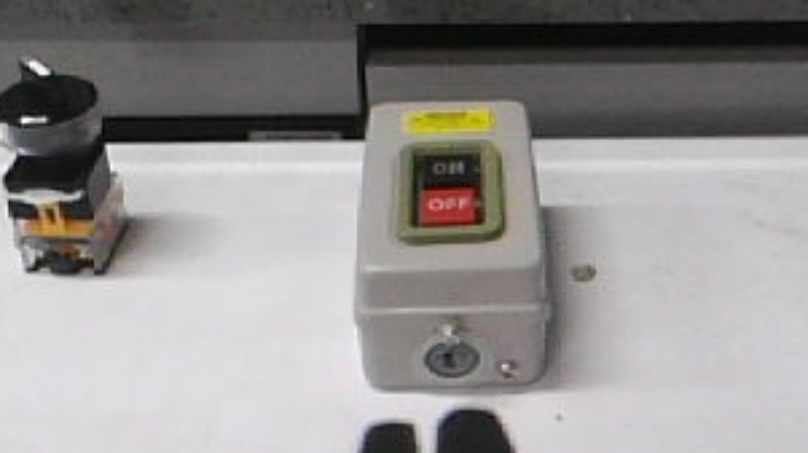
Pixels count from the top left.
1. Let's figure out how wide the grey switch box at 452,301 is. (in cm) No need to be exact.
My estimate is 6 cm.
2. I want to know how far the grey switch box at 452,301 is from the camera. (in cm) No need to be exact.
It's 39 cm away.
